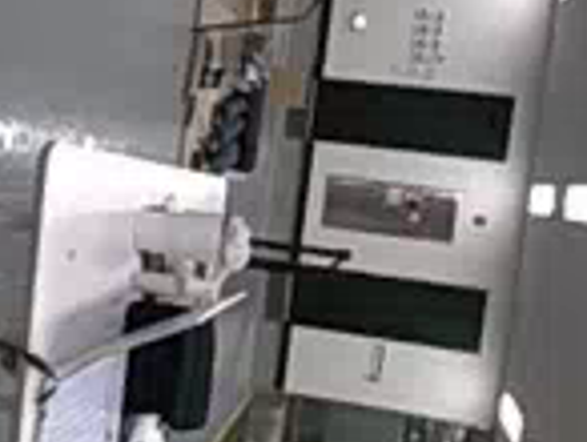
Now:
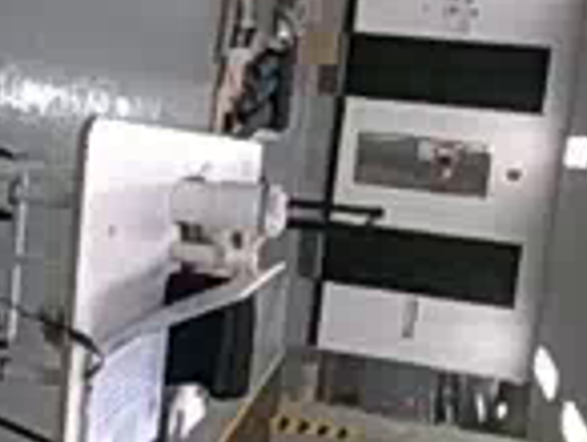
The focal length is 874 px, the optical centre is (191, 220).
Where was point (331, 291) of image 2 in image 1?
[299, 334]
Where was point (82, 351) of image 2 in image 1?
[37, 375]
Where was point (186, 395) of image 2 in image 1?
[146, 427]
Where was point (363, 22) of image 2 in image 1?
[331, 68]
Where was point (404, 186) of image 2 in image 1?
[371, 230]
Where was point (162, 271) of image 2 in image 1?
[123, 299]
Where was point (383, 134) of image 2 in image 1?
[351, 178]
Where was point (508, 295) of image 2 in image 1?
[474, 340]
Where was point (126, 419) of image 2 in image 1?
out of view
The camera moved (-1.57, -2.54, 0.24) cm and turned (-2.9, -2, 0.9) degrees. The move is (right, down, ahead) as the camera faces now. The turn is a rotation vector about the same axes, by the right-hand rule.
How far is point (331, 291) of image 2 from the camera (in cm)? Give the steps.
Match in image 1: (299, 334)
Lens distortion: small
Without the rotation = (299, 334) rotated by (2.9, 2, -0.9) degrees = (331, 288)
Parallax in y = 288 - 291 = -3 px, too small to triangulate
Depth ≈ 851.9 cm
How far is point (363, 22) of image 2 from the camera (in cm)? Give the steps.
Match in image 1: (331, 68)
Lens distortion: small
Without the rotation = (331, 68) rotated by (2.9, 2, -0.9) degrees = (361, 18)
Parallax in y = 18 - 22 = -4 px, too small to triangulate
Depth ≈ 817.7 cm
